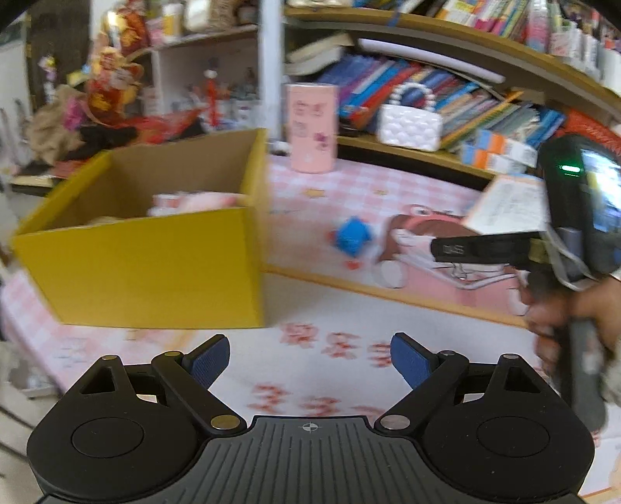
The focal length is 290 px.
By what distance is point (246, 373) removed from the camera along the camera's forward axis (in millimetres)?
216

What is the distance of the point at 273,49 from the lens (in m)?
0.473

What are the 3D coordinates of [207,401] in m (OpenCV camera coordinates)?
(-0.028, 0.035, 0.067)

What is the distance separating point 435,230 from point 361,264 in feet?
0.474

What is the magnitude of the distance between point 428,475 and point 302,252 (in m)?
0.302

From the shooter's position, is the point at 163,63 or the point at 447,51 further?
the point at 163,63

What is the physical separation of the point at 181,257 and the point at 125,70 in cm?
82.0

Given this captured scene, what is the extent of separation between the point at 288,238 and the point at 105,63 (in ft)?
2.704

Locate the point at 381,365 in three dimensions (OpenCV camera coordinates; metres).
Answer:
(0.057, 0.081, 0.225)

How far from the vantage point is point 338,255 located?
0.335 metres

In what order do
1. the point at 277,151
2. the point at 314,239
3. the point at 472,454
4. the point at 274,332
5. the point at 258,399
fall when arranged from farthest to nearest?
the point at 277,151 → the point at 314,239 → the point at 274,332 → the point at 258,399 → the point at 472,454

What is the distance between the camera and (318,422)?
0.197 feet

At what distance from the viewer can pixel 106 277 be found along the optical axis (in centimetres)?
19.3

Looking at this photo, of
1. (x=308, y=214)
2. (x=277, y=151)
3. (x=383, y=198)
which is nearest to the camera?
(x=308, y=214)

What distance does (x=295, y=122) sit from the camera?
18.14 inches

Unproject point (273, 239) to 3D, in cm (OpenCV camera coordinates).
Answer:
(-4.8, -3.5, 35.5)

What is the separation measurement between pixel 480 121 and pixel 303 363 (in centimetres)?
60.9

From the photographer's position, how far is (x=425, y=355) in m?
0.104

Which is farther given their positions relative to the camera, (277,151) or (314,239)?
(277,151)

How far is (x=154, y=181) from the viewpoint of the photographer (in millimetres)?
355

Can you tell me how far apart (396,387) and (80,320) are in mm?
311

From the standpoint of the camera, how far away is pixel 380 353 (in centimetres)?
23.4

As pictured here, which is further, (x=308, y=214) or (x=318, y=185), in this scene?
(x=318, y=185)
